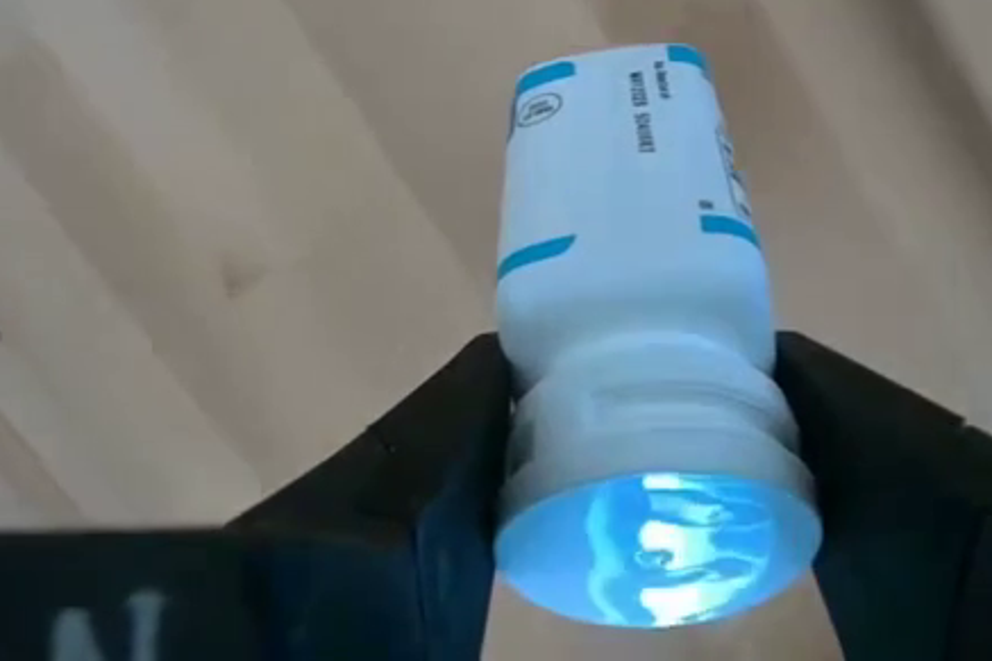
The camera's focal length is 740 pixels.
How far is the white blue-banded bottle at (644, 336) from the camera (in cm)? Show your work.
Actual size ≈ 3.6 cm
Edge pixels: (500, 336), (775, 336)
Apparent size = 775 - 500 = 275 px
Distance from the camera = focal length × actual size / apparent size = 740 × 3.6 / 275 = 9.7 cm
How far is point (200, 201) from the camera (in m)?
0.296
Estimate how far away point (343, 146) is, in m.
0.281
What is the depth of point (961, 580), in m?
0.061
